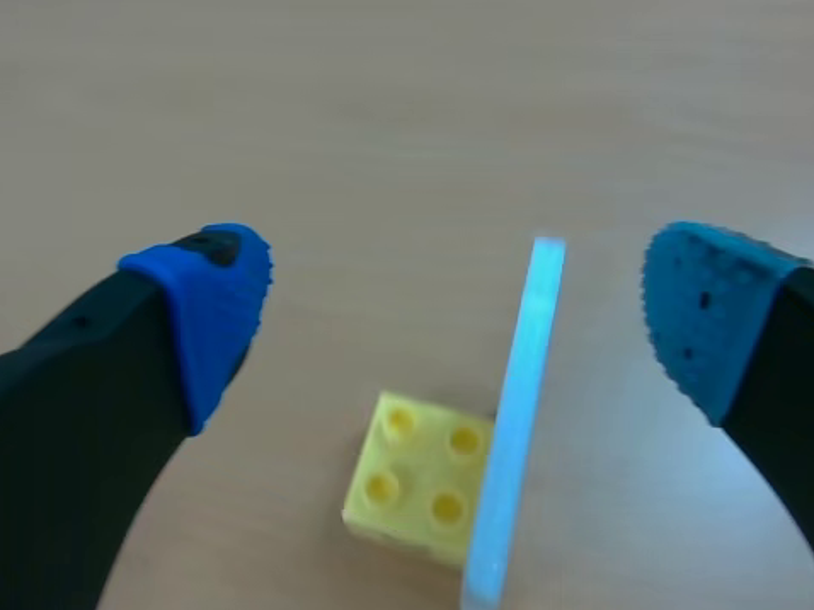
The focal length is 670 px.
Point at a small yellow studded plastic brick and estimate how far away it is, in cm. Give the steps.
Location: (411, 498)
Edges: (400, 546), (441, 407)
Size in the image = √((441 - 400)² + (546 - 407)²) = 145 px
Actual size ≈ 3.2 cm
Distance = focal length · actual size / size in the image = 670 · 3.2 / 145 = 14.8 cm
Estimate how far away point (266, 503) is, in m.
0.172
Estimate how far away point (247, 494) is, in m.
0.174
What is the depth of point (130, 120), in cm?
25.0
